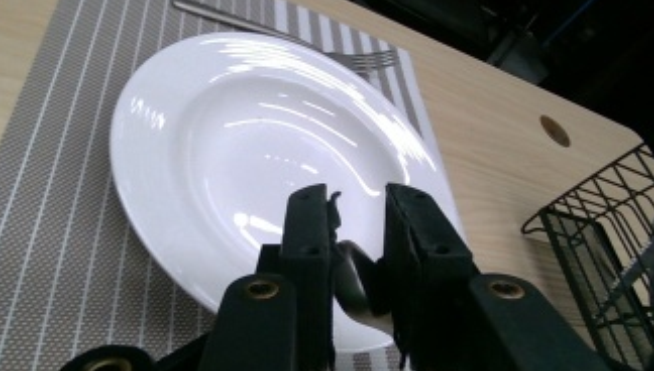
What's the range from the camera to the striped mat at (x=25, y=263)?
Approx. 18.5 cm.

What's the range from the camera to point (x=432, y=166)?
Approx. 30.9 cm.

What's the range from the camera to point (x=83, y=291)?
Approx. 19.0 cm.

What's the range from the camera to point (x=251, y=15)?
Approx. 37.1 cm.

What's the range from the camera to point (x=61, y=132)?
Approx. 22.8 cm.

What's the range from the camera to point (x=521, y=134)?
Approx. 48.8 cm.

